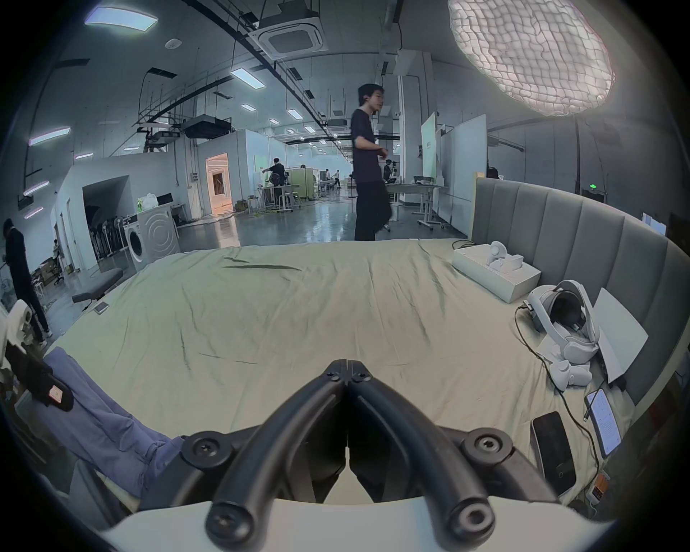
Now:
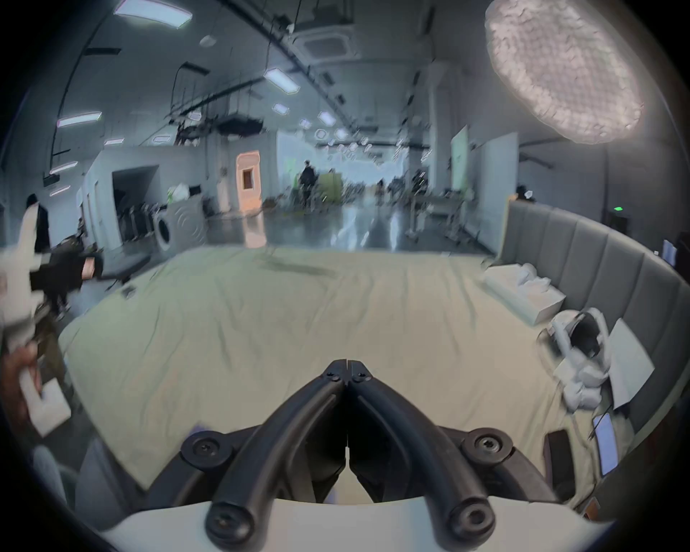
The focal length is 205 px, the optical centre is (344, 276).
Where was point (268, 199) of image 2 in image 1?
[240, 201]
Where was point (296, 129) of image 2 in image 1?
[264, 127]
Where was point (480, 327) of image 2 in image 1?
[451, 310]
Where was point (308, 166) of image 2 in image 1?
[278, 164]
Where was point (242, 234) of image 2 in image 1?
[215, 240]
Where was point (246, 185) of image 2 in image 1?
[217, 189]
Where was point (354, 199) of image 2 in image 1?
[326, 195]
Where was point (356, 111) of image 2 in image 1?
[325, 105]
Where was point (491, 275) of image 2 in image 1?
[460, 255]
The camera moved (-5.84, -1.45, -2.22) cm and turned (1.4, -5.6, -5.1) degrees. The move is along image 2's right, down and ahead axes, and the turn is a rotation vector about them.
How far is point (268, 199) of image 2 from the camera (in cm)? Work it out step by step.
Same point in image 1: (240, 201)
Lens distortion: too large to triangulate
Estimated depth: about 652.0 cm
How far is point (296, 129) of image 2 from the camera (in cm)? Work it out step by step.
Same point in image 1: (264, 127)
Lens distortion: too large to triangulate
Estimated depth: about 595.3 cm
